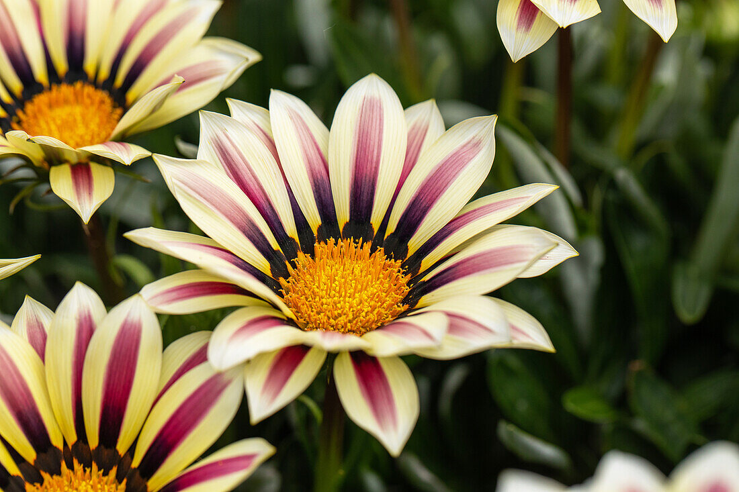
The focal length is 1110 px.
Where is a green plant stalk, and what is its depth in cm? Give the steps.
Location: (563, 98)
Edges: (563, 164), (566, 27)
Apparent size = √((566 - 563)² + (164 - 27)²) = 137 px
Real size ≈ 3.0 cm
Distance = focal length · real size / apparent size = 1110 · 3.0 / 137 = 24.3 cm
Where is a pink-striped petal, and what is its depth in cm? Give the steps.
Location: (365, 155)
Edges: (357, 237), (374, 75)
Apparent size = √((374 - 357)² + (237 - 75)²) = 163 px
Real size ≈ 3.1 cm
Distance = focal length · real size / apparent size = 1110 · 3.1 / 163 = 21.1 cm
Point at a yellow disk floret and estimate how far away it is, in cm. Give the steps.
Location: (344, 288)
Edges: (282, 288), (406, 286)
Apparent size = √((406 - 282)² + (288 - 286)²) = 124 px
Real size ≈ 2.3 cm
Distance = focal length · real size / apparent size = 1110 · 2.3 / 124 = 20.6 cm
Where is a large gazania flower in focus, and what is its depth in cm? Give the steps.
Location: (349, 249)
Edges: (127, 234), (574, 252)
Apparent size = √((574 - 127)² + (252 - 234)²) = 447 px
Real size ≈ 8.0 cm
Distance = focal length · real size / apparent size = 1110 · 8.0 / 447 = 19.9 cm
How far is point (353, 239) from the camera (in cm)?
21.7
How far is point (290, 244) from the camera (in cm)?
21.0
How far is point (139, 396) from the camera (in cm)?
18.7
